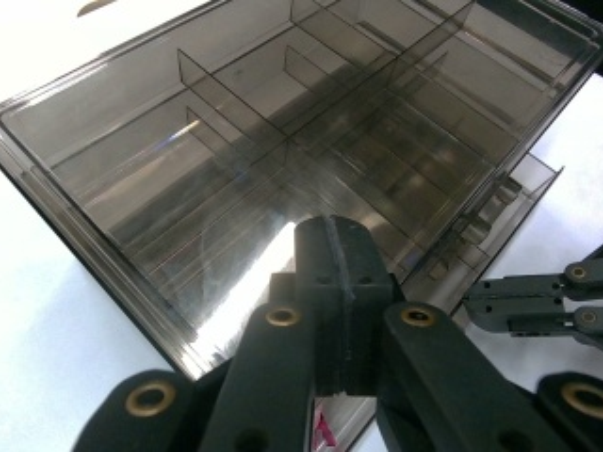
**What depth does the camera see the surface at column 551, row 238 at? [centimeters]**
I'd say 26.1 centimeters.

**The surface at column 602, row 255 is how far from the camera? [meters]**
Its depth is about 0.188 meters.

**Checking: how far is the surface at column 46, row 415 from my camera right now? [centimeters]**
The surface at column 46, row 415 sits about 17.4 centimeters away.

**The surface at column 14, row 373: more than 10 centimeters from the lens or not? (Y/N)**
Y

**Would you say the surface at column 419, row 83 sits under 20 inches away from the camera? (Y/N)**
Y

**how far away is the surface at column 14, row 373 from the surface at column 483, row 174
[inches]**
Around 8.5 inches.

